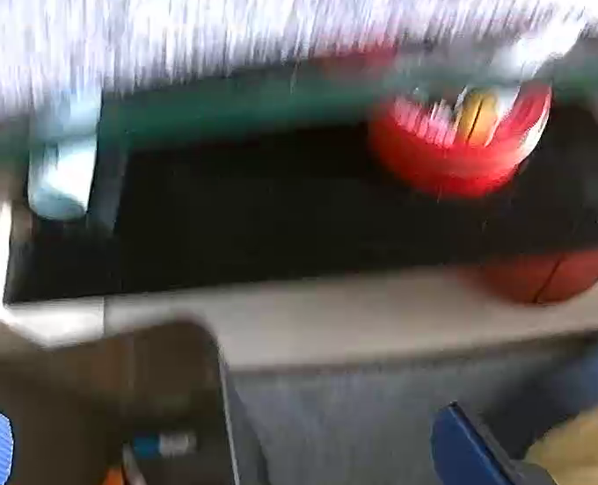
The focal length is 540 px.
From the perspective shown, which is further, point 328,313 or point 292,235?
point 328,313

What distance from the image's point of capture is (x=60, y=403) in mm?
256

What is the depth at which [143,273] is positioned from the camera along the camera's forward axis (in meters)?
0.300

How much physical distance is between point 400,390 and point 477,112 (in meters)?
0.273

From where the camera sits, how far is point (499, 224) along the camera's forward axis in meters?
0.291

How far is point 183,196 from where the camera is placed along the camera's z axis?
1.040ft

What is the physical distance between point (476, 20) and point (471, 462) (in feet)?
0.332

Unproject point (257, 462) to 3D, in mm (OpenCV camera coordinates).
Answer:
(-28, 165, 382)

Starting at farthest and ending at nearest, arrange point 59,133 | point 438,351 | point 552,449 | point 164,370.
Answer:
point 438,351, point 552,449, point 164,370, point 59,133

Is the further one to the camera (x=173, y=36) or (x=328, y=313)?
(x=328, y=313)

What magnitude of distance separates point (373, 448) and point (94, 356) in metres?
0.273

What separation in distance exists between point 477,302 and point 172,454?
0.284 metres

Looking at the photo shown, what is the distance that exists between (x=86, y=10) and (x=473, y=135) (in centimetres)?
19.3

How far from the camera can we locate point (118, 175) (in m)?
0.328

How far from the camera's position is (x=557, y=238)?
286 millimetres

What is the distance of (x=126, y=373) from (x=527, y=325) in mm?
319

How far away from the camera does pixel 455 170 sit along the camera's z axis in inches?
10.89

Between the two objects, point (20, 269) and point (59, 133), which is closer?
point (59, 133)

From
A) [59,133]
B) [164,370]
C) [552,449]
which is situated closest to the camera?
[59,133]

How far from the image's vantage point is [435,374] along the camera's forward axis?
46.0 centimetres

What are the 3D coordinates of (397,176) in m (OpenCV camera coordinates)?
(0.057, -0.038, 0.308)

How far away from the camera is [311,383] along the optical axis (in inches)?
18.45

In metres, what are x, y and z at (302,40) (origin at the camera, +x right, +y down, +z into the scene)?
(0.002, -0.049, 0.127)
